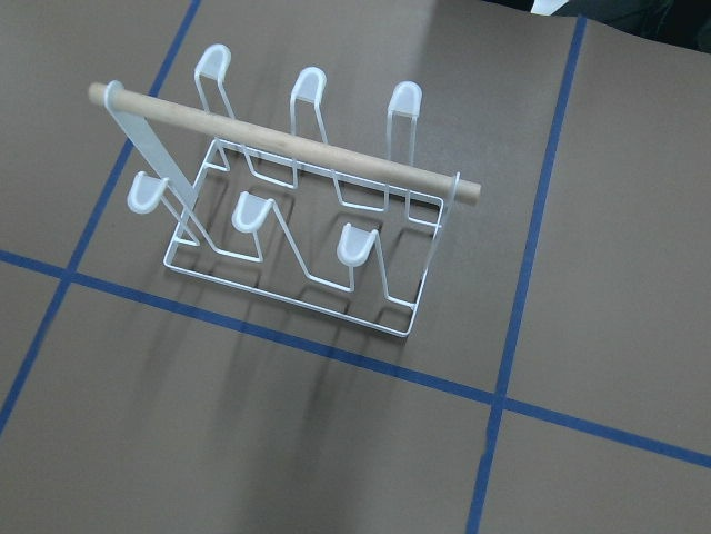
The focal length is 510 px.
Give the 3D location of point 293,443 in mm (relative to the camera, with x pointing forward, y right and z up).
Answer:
(429, -53, -149)

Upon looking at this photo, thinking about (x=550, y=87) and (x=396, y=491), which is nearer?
(x=396, y=491)

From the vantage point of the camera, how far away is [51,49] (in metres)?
0.540

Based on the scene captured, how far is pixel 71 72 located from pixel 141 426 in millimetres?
368

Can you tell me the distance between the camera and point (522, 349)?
44.7 centimetres

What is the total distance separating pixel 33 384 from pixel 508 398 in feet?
1.342

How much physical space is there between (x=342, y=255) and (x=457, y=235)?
7.79 inches

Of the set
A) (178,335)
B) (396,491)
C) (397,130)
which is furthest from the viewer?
(397,130)

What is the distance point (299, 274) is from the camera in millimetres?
467

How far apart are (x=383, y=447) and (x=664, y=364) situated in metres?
0.253

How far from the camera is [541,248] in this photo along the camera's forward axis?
1.549ft

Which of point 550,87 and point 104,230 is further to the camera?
point 550,87

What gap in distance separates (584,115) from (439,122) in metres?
0.145

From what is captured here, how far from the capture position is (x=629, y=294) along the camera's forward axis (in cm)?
46.0

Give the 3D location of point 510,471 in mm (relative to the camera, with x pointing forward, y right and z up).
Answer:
(421, 126, -169)

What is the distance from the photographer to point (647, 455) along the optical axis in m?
0.423

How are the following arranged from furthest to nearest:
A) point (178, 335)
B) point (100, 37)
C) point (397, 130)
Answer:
point (100, 37) > point (397, 130) > point (178, 335)

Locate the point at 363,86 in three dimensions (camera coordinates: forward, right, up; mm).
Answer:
(522, 7, 182)

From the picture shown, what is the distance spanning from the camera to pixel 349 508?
41.5 centimetres

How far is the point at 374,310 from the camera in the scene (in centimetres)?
45.7

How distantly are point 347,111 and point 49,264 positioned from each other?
1.038ft

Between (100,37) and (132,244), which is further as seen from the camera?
(100,37)

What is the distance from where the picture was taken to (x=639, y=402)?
1.425 ft
